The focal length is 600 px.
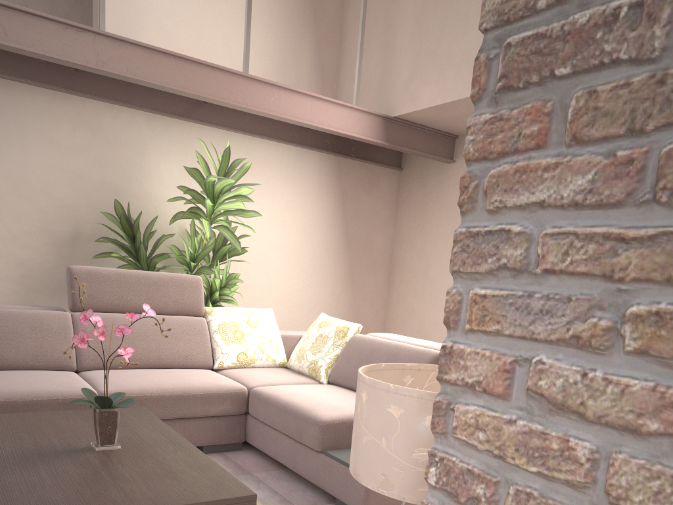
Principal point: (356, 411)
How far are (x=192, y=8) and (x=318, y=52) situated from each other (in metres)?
1.07

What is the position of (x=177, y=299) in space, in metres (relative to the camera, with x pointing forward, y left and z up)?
(3.69, 1.11, 0.69)

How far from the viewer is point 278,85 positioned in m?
3.96

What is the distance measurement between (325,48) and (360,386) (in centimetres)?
482

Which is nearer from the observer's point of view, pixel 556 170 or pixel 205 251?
pixel 556 170

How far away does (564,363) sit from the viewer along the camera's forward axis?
2.28 feet

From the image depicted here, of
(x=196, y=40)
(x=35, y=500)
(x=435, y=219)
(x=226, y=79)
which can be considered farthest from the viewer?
(x=435, y=219)

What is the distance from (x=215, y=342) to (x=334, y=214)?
2.10 meters

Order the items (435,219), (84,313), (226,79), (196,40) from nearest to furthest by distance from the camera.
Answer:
(84,313) < (226,79) < (196,40) < (435,219)

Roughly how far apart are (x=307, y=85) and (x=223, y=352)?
265 centimetres

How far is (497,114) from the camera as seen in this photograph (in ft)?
2.49

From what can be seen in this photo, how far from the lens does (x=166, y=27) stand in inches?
167

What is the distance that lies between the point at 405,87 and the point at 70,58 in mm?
2267

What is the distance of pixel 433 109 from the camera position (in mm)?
4229

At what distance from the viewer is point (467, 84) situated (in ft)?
12.7

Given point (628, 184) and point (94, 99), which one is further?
point (94, 99)

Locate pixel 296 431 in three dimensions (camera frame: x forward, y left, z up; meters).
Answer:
(2.90, 0.30, -0.09)

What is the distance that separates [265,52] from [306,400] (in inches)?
128

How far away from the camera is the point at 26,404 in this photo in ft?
8.86

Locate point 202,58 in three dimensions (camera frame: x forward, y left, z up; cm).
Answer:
(442, 114, 262)

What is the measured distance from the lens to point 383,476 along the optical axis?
110cm

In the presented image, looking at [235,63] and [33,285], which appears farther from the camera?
[235,63]

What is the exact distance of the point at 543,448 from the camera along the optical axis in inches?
28.5
